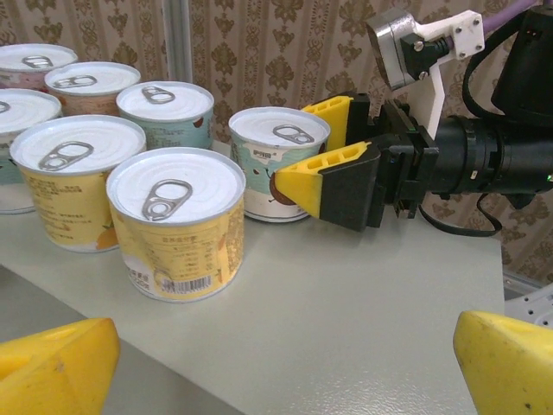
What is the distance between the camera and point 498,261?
0.828ft

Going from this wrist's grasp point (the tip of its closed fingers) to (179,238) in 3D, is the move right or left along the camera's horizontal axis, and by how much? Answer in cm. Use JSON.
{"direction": "left", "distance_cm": 5.1}

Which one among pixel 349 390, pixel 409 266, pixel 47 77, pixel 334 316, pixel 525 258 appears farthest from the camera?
pixel 525 258

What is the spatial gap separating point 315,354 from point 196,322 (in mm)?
68

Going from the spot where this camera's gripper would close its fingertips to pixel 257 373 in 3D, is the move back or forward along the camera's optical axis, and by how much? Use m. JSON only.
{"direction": "forward", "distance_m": 0.077}

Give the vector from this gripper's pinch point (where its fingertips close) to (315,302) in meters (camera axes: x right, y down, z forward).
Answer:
(0.021, 0.024, 0.115)

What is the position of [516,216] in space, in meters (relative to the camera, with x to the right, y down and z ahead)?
(0.483, 0.017, 0.679)

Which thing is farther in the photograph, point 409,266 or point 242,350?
point 409,266

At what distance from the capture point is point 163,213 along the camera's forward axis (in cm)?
16.8

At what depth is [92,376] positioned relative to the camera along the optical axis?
8.3 centimetres

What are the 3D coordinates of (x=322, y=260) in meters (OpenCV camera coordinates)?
(0.030, 0.037, 0.236)

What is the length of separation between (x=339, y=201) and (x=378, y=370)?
0.10m

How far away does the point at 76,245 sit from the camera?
21.4 cm

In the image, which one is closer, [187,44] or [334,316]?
[334,316]

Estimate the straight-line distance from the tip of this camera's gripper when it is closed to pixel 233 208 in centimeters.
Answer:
9.6

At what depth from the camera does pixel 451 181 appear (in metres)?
0.24

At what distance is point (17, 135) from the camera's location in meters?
0.21

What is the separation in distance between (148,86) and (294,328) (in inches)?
9.19

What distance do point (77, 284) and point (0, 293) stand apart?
66 millimetres

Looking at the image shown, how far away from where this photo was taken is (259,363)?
0.573ft

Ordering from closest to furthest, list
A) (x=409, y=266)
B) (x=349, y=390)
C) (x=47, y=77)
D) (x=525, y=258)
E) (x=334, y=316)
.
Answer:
(x=349, y=390)
(x=334, y=316)
(x=409, y=266)
(x=47, y=77)
(x=525, y=258)

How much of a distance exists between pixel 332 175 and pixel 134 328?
143 millimetres

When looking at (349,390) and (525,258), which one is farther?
(525,258)

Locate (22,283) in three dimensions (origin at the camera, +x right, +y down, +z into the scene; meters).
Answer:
(-0.158, 0.046, 0.205)

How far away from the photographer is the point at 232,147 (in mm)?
242

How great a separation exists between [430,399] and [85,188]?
0.22 m

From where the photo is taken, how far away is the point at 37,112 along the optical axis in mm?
234
